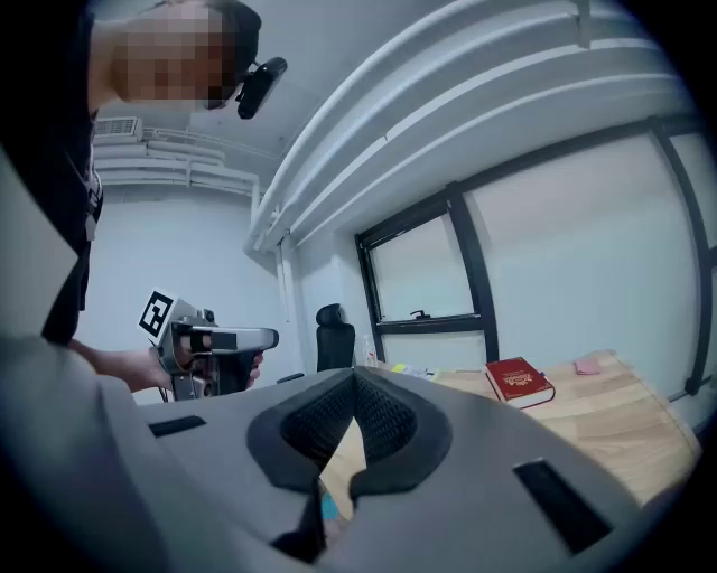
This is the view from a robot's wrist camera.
Distance from camera to pixel (245, 195) minus distance to pixel (344, 178): what is it?
0.67 metres.
Tell me the distance from the viewpoint to pixel (342, 303).
1.39 metres.
Is pixel (242, 285) in excess of 0.7 metres from the lens?
Yes.
What is the distance between the camera and pixel (198, 269)?
1.38 metres.
